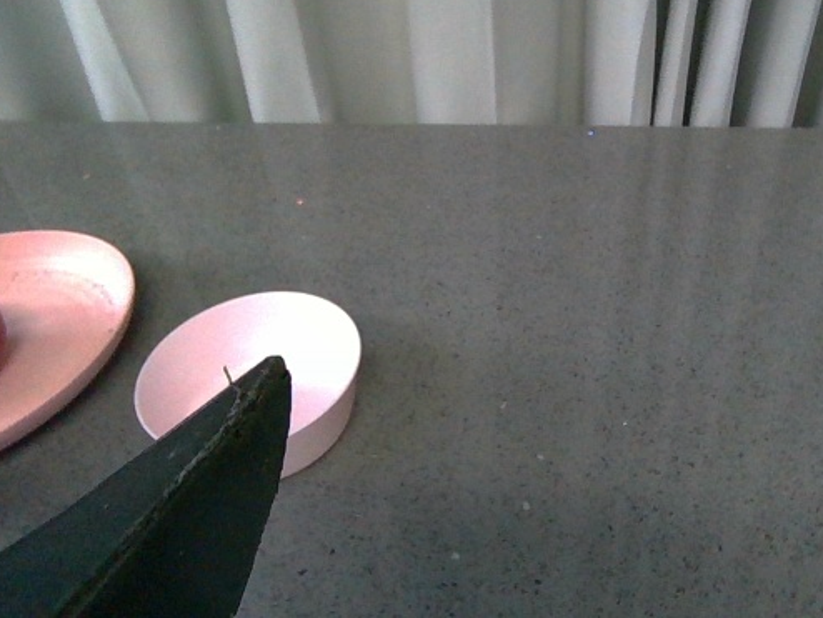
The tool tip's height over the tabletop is two hundred twenty-six millimetres.
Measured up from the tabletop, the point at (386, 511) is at zero millimetres.
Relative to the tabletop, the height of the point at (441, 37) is one hundred one millimetres.
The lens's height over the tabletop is two hundred ninety-nine millimetres.
